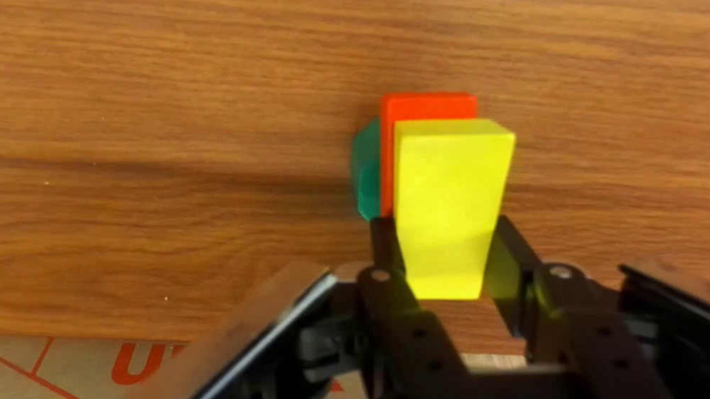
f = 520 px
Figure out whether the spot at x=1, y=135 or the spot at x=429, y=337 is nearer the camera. the spot at x=429, y=337
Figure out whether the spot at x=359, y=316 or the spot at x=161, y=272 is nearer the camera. the spot at x=359, y=316
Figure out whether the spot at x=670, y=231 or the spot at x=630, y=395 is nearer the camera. the spot at x=630, y=395
